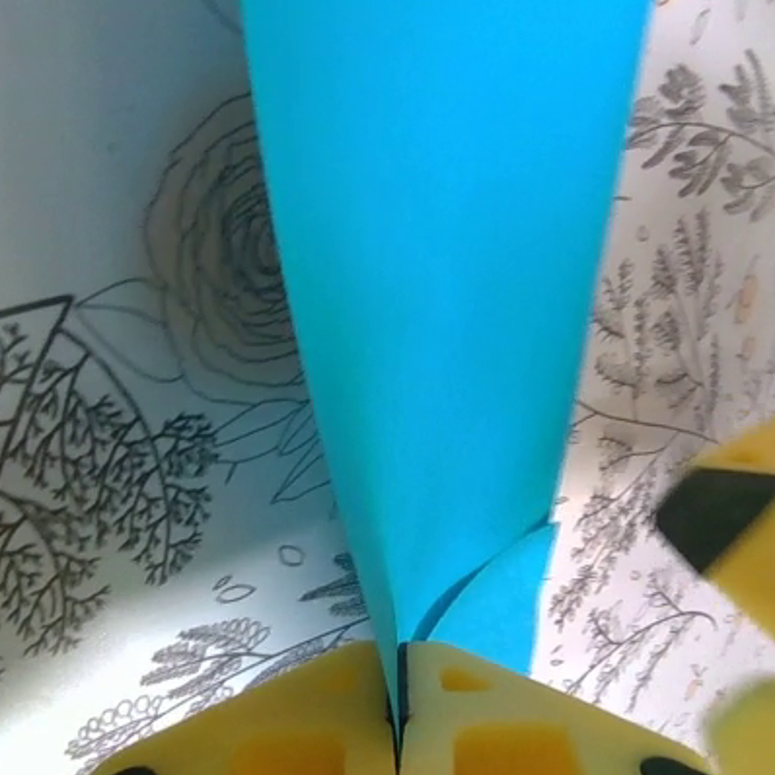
### How far is the paper @ (444, 224) displaced vertically from the end effector's aim, in the end effector frame in centimeters? Just the number. Use signs: + is down.
-5

### Distance the end effector must still advance to come level with the paper @ (444, 224) in centimeters? Just the number.
4

